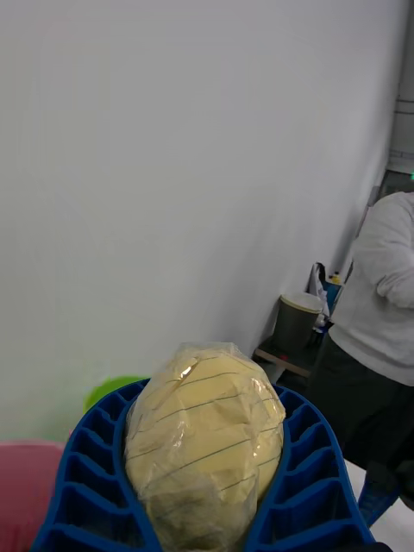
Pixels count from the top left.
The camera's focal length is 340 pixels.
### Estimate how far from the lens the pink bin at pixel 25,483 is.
about 33.7 cm

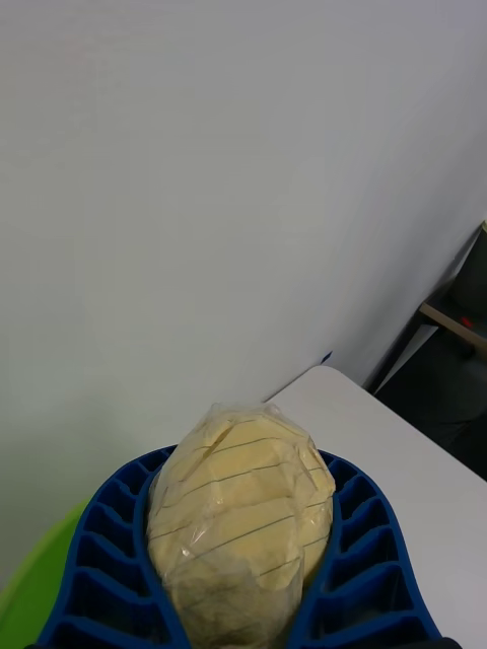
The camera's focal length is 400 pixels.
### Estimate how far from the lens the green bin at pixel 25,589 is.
about 15.8 cm

